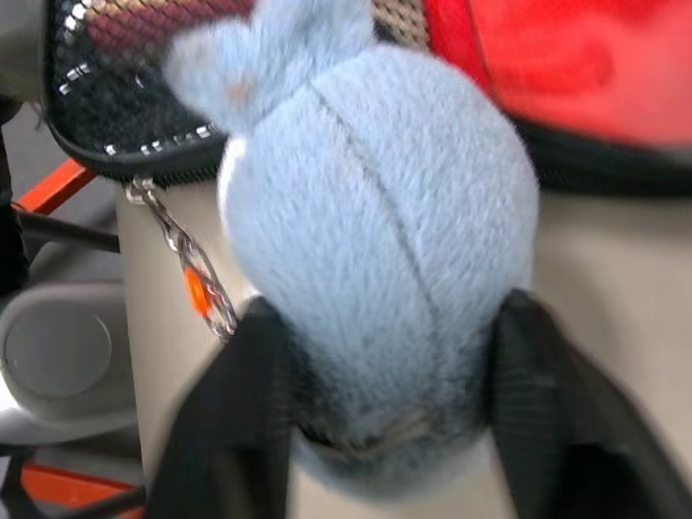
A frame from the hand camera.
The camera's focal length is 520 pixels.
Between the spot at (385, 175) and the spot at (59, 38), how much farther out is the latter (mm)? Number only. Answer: 81
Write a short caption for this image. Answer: Plush toy between gripper fingers
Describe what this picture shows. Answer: A fluffy light blue plush toy sits between two dark gripper fingers above a beige surface, with a black mesh zippered case and a red fabric item behind it.
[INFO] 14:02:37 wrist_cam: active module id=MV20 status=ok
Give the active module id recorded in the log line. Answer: The active module id is MV20.
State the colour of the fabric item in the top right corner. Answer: The fabric item in the top right corner is red.
